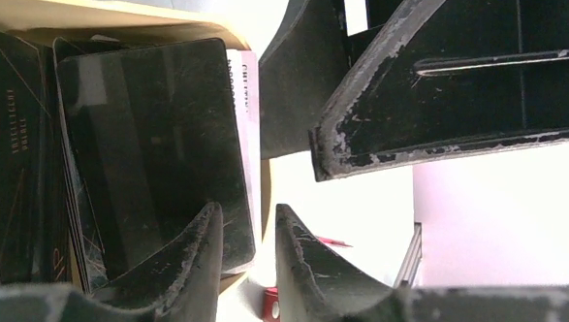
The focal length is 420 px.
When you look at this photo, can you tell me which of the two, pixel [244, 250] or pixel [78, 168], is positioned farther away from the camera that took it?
Farther: pixel [244, 250]
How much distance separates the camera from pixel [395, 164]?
That's 0.106 m.
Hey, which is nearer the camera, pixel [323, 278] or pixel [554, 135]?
Pixel [323, 278].
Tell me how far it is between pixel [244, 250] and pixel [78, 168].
roughly 0.069 m
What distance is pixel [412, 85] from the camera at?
Around 0.108 m.
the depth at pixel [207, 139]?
Somewhere near 0.144 m.
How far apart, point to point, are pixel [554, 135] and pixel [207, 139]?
Approximately 0.103 m.
